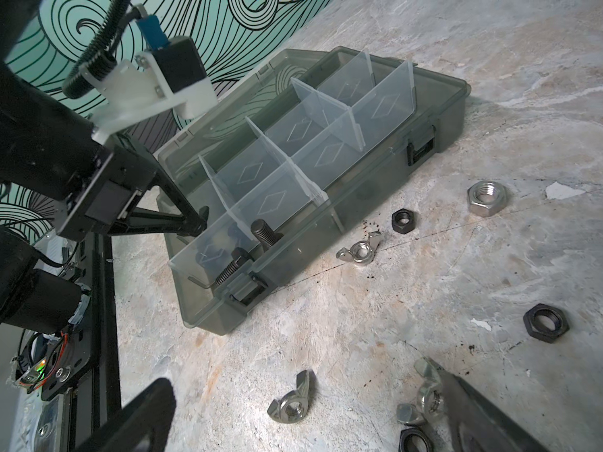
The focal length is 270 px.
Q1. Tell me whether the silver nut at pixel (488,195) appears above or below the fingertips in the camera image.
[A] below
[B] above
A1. B

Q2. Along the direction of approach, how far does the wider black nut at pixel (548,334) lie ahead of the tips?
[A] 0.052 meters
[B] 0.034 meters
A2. A

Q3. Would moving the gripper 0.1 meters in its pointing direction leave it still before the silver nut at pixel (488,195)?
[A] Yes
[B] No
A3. A

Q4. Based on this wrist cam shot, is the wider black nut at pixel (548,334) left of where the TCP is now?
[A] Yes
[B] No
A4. B

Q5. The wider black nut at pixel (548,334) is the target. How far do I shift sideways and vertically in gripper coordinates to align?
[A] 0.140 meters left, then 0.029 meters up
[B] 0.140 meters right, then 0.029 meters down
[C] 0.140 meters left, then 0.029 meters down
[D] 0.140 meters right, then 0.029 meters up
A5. B

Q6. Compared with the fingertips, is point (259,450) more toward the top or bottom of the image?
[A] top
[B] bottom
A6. B

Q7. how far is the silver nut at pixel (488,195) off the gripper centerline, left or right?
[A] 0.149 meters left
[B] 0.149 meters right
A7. B

